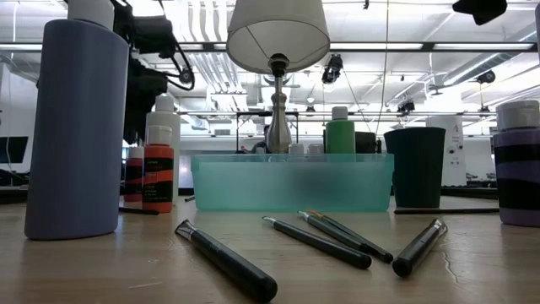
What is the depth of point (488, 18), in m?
0.44
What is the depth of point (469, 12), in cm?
42.1
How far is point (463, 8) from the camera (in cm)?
41.5
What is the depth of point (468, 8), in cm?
41.6
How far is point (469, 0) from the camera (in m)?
0.42
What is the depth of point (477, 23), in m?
0.47
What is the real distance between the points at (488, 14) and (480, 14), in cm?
1.2
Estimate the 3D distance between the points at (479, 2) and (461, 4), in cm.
3.2
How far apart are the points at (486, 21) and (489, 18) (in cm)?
1.3
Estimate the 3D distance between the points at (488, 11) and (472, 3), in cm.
2.9
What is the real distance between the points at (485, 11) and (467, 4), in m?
0.03
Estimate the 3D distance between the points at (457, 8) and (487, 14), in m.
0.06
